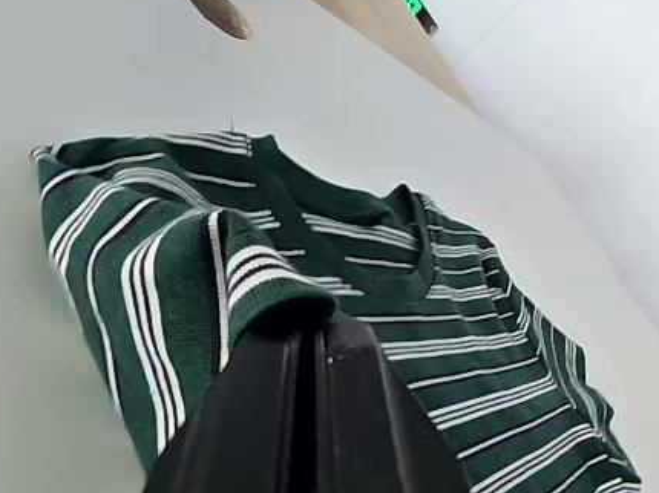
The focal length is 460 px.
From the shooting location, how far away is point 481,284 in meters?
0.34

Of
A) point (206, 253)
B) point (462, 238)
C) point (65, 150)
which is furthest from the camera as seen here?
point (462, 238)

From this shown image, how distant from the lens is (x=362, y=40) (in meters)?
0.50

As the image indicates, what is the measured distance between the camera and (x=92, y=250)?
0.13 meters

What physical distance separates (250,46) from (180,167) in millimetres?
152

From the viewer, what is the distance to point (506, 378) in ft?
0.93

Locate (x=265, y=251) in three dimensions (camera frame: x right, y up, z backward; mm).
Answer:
(-14, -1, -101)

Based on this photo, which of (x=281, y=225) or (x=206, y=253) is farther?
(x=281, y=225)

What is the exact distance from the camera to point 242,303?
82mm

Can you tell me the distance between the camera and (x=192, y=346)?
4.17 inches

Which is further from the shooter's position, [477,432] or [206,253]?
[477,432]

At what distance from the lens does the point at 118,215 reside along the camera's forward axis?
0.442 feet

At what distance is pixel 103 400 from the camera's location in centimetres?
12.3

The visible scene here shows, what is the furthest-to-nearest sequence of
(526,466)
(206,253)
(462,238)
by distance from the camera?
(462,238)
(526,466)
(206,253)

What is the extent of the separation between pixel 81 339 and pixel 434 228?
26.2 centimetres

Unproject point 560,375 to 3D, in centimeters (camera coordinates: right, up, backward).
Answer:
(17.2, -9.7, -33.9)

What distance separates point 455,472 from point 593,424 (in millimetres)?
328

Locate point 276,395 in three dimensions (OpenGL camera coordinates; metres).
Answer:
(-0.007, -0.021, -0.062)

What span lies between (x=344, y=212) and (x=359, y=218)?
0.045ft

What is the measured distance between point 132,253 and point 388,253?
0.580 ft

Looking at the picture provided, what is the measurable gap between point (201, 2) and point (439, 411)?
0.28 metres

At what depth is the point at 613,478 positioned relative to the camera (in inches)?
11.12

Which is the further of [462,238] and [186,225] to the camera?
[462,238]
